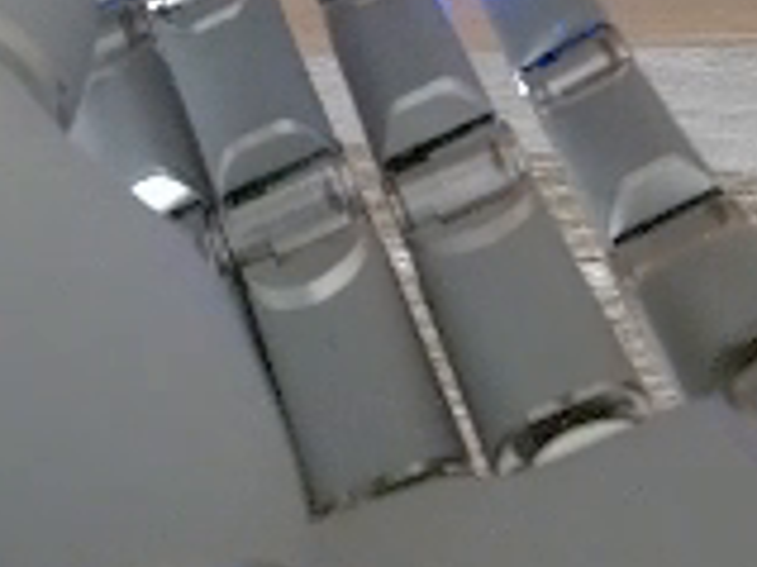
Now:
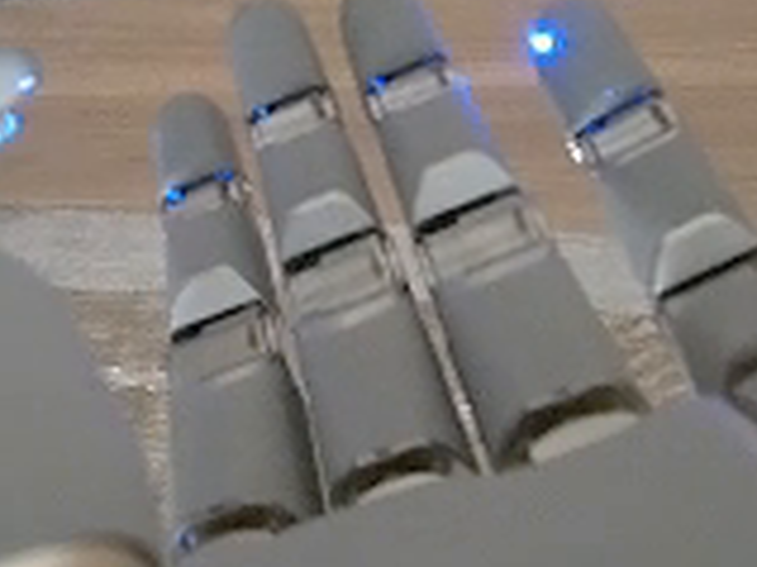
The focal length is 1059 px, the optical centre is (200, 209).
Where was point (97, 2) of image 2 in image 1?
out of view
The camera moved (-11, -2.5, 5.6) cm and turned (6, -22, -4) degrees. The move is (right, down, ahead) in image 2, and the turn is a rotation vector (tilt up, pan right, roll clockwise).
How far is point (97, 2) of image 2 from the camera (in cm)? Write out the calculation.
Same point in image 1: out of view, so can't triangulate
Estimated depth ~ 42.3 cm
